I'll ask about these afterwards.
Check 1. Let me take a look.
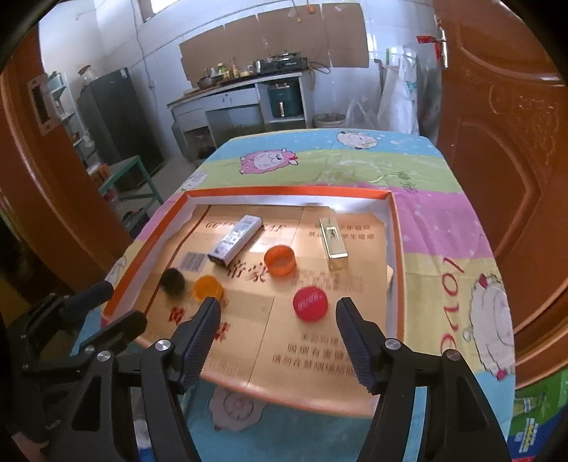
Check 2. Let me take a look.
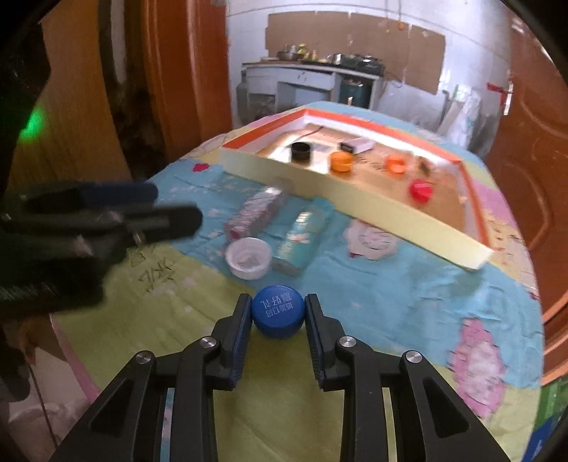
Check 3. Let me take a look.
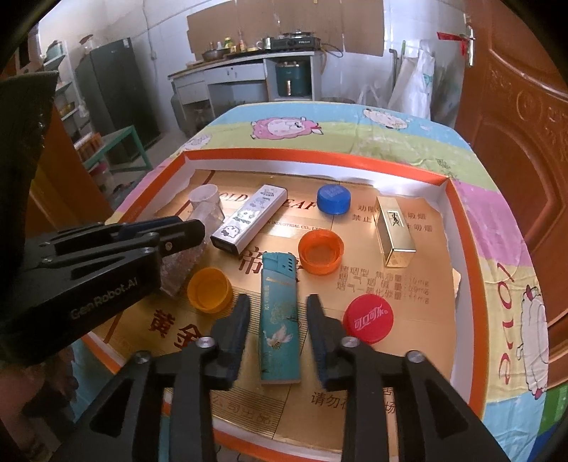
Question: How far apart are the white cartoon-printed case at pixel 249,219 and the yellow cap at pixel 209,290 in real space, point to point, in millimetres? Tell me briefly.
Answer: It comes to 61 millimetres.

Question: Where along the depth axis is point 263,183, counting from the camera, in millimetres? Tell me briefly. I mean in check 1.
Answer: 348 millimetres or so.

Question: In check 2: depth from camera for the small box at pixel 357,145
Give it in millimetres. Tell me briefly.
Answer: About 260 millimetres.

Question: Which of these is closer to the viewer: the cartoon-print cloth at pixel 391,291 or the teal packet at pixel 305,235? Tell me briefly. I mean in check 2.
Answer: The nearer one is the cartoon-print cloth.

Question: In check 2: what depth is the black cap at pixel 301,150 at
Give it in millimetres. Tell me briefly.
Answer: 264 millimetres, roughly.

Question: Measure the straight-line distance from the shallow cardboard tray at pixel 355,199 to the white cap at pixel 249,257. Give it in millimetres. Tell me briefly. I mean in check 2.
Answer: It comes to 102 millimetres.

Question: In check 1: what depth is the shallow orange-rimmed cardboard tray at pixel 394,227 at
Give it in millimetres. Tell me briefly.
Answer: Roughly 202 millimetres.

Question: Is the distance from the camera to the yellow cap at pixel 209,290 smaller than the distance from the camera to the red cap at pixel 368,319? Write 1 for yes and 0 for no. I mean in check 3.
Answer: 0

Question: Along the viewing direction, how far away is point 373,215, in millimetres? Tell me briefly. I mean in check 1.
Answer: That's 242 millimetres.

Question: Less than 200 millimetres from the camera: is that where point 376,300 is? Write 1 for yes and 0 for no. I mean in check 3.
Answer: 1

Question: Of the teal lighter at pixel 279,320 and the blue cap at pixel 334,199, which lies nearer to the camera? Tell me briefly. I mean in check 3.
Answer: The teal lighter, it seems.

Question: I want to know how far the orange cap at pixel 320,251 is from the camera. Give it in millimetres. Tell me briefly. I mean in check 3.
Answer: About 149 millimetres.

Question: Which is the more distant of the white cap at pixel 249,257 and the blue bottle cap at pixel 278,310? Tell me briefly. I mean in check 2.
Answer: The white cap is farther.

